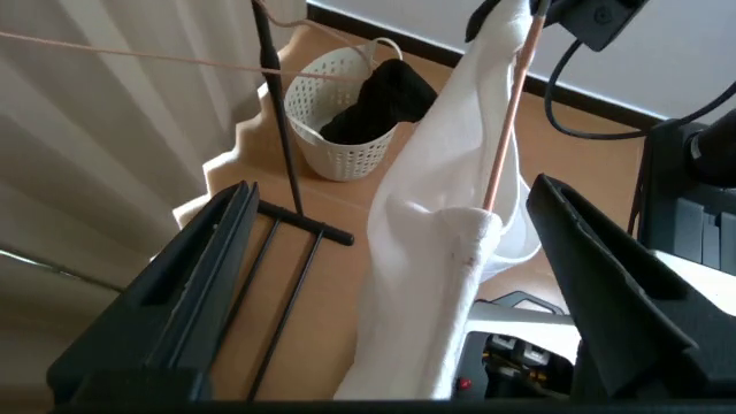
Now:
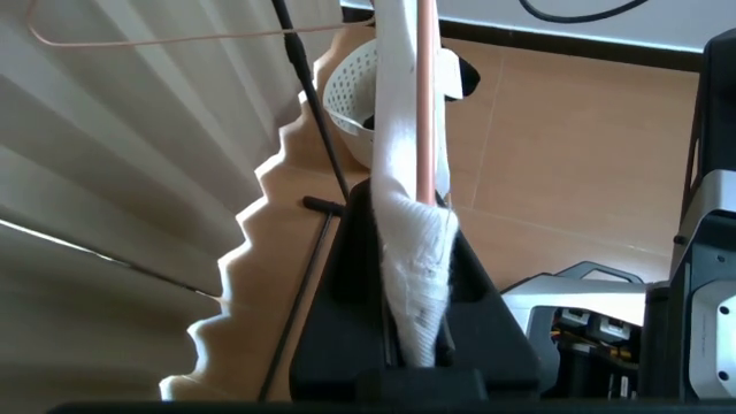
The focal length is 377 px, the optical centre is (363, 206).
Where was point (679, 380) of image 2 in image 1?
out of view
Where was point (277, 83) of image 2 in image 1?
[238, 75]
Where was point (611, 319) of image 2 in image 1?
[534, 346]
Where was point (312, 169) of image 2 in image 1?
[264, 170]
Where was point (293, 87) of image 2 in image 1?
[254, 82]
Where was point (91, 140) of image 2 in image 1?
[16, 125]
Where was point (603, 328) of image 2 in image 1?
[526, 353]
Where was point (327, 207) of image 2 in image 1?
[275, 212]
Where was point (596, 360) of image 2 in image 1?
[517, 384]
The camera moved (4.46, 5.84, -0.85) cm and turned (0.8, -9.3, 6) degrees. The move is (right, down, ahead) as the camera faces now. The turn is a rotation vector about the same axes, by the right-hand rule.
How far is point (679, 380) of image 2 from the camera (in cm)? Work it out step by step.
Same point in image 1: out of view, so can't triangulate
Depth ≈ 36.0 cm
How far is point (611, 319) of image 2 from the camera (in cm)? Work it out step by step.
Same point in image 1: (534, 346)
Lens distortion: small
With the camera's turn undone = (534, 346) rotated by (-0.8, 9.3, -6) degrees = (632, 342)
Disparity in y = 342 - 319 = 23 px
Pixels from centre = 342 - 206 = 136 px
Depth = (focal length * move down - pixels from centre * move ahead) / disparity = (377 * 5.84 - 136 * (-0.85)) / 23 = (2201.68 - (-115.6)) / 23 = 2317.28 / 23 = 100.8 cm
